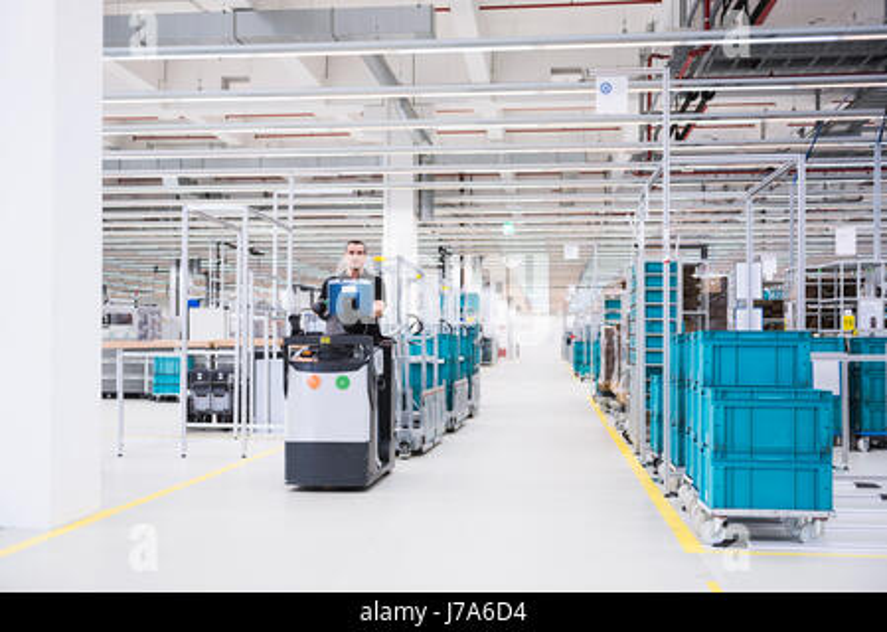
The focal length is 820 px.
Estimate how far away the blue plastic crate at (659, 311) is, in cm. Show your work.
Endpoints: (644, 311), (677, 312)
Actual span ≈ 33.4 cm
Span in the image = sqrt((677 - 644)^2 + (312 - 311)^2) = 33 px
Distance = focal length * actual span / span in the image = 820 * 33.4 / 33 = 829.9 cm
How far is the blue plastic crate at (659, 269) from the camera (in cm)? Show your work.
Endpoints: (644, 268), (678, 268)
Actual span ≈ 33.9 cm
Span in the image = 678 - 644 = 34 px
Distance = focal length * actual span / span in the image = 820 * 33.9 / 34 = 817.6 cm
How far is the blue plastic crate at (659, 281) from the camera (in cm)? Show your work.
Endpoints: (644, 282), (677, 282)
Actual span ≈ 33.1 cm
Span in the image = 677 - 644 = 33 px
Distance = focal length * actual span / span in the image = 820 * 33.1 / 33 = 822.5 cm
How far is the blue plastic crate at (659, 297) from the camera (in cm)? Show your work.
Endpoints: (644, 297), (677, 297)
Actual span ≈ 33.2 cm
Span in the image = 677 - 644 = 33 px
Distance = focal length * actual span / span in the image = 820 * 33.2 / 33 = 825.0 cm
